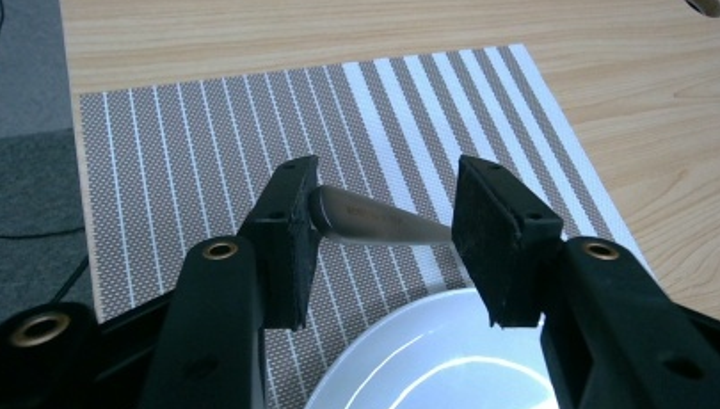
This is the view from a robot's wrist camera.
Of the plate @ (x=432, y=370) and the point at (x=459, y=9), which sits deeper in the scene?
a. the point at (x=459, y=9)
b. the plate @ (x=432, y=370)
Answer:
a
